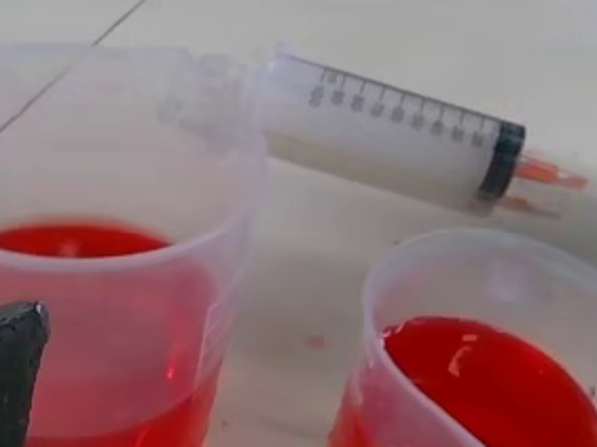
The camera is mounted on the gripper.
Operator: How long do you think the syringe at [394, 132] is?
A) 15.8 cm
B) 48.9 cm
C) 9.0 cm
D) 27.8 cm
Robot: A
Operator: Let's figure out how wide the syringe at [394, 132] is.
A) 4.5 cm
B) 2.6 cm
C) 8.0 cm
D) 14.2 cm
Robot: A
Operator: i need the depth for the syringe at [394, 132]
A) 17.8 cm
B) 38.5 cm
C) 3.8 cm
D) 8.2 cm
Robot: B
